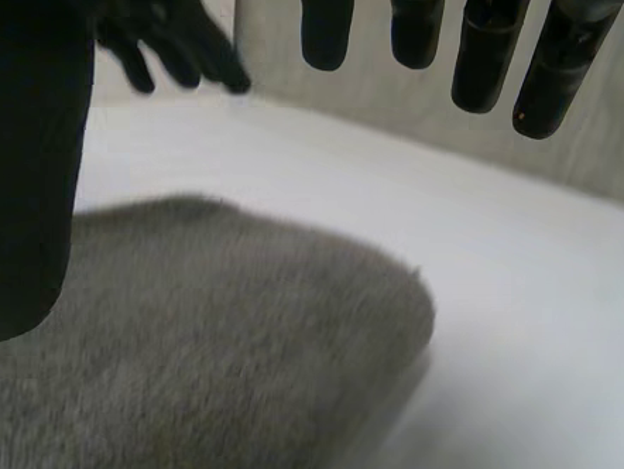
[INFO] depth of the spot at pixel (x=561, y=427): 0.268 meters
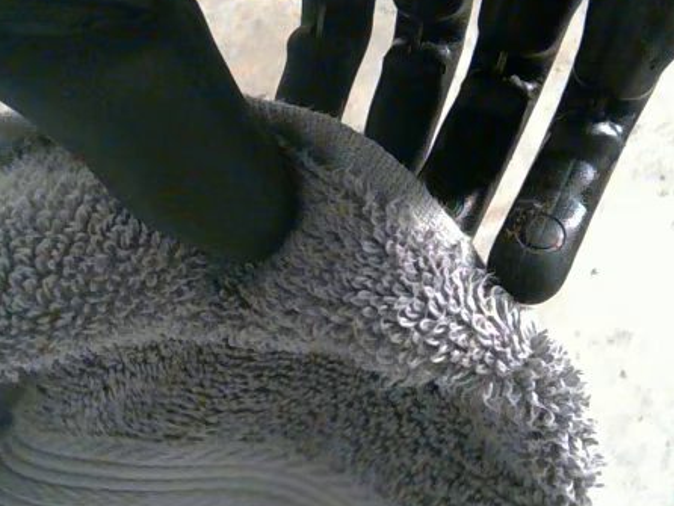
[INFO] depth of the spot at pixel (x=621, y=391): 0.671 meters
